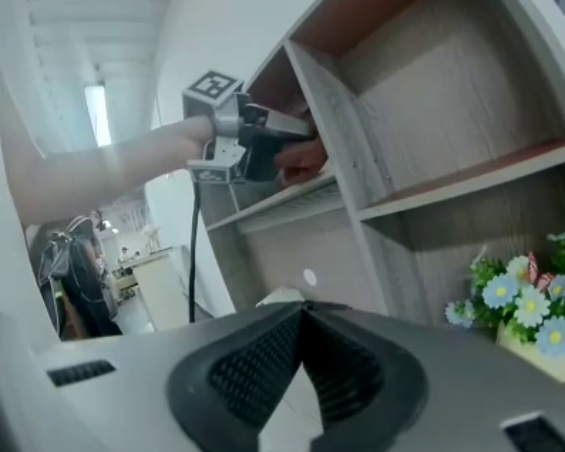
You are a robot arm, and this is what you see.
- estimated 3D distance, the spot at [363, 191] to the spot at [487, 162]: 18.3 centimeters
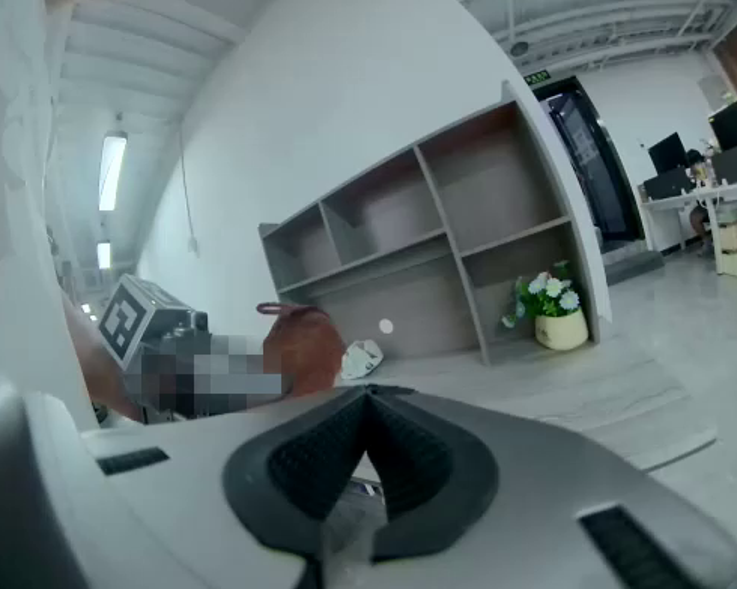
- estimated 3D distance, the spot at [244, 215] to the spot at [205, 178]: 61.3 centimeters
